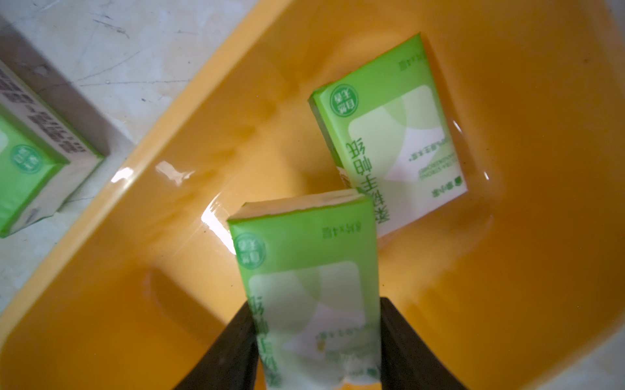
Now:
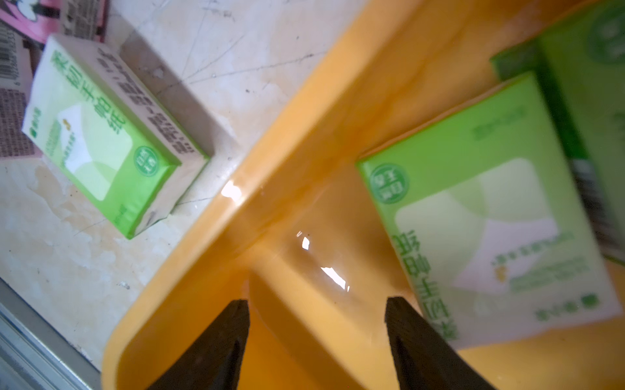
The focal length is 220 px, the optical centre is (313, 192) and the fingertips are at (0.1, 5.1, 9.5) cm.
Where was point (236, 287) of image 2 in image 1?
[135, 285]
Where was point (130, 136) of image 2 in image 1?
[5, 134]
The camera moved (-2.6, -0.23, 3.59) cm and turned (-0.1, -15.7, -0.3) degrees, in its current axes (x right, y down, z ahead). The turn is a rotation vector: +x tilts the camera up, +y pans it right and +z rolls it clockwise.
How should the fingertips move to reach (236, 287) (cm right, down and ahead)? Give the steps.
Same point in image 1: (135, 285)
Lens distortion: small
With the camera's turn undone = (135, 285) rotated by (0.1, 15.7, 0.3) degrees = (218, 270)
Shift in x = 218 - 236 = -18 px
Pixels from centre = 218 - 313 = -95 px
Depth = (focal length * move right - pixels from centre * move ahead) / shift = (220 * (-2.6) - (-95) * 3.59) / (-18) = (-572 - (-341.05)) / (-18) = -230.95 / (-18) = 12.8 cm
Right of the camera ≈ -4.5 cm
Down from the camera ≈ 5.2 cm
Offset = (right, down, depth) - fingertips = (-4.5, 5.2, 12.8) - (0.1, 5.1, 9.5) = (-4.6, 0.1, 3.3) cm
Between the fingers? no
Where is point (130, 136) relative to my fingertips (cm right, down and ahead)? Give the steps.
Same point in image 1: (5, 134)
Lens distortion: small
With the camera's turn undone = (5, 134) rotated by (0.1, 15.7, 0.3) degrees = (136, 147)
Shift in y = 147 - 136 = 11 px
Pixels from centre = 147 - 192 = -45 px
Depth = (focal length * move down - pixels from centre * move ahead) / shift = (220 * (-0.23) - (-45) * 3.59) / 11 = (-50.6 - (-161.55)) / 11 = 110.95 / 11 = 10.1 cm
Right of the camera ≈ -8.5 cm
Down from the camera ≈ -2.4 cm
Offset = (right, down, depth) - fingertips = (-8.5, -2.4, 10.1) - (0.1, 5.1, 9.5) = (-8.6, -7.5, 0.6) cm
Between the fingers? no
